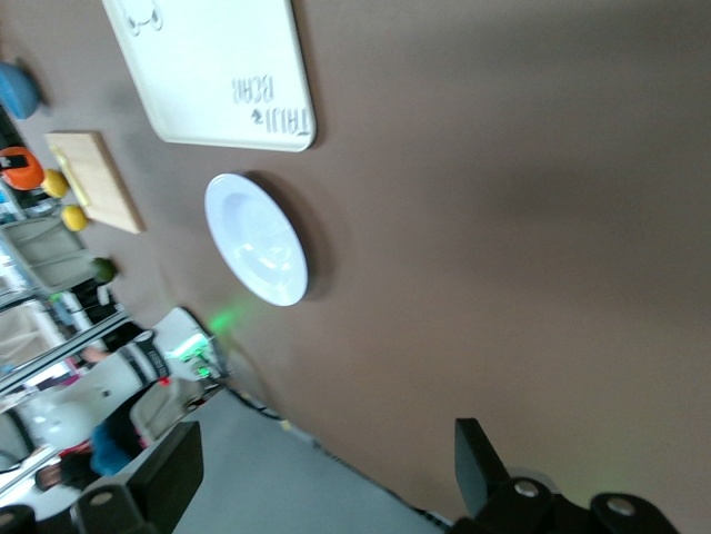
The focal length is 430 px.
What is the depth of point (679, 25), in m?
0.257
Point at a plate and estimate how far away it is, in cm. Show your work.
Location: (256, 238)
Edges: (214, 179), (298, 300)
Span in the image = sqrt((298 - 214)^2 + (300 - 179)^2) = 147 px
Physical span ≈ 21.4 cm
Distance = focal length * physical span / span in the image = 430 * 21.4 / 147 = 62.6 cm
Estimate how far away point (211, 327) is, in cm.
106.2
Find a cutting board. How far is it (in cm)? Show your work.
Location: (82, 156)
Edges: (71, 133), (118, 227)
Span in the image = sqrt((118 - 71)^2 + (227 - 133)^2) = 105 px
Physical span ≈ 24.0 cm
Distance = focal length * physical span / span in the image = 430 * 24.0 / 105 = 98.3 cm
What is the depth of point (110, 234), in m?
1.239
